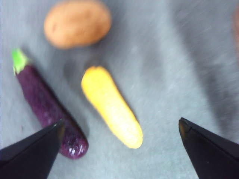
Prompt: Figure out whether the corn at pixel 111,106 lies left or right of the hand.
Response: Left.

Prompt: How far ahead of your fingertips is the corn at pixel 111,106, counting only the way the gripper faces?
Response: Approximately 9.6 cm.

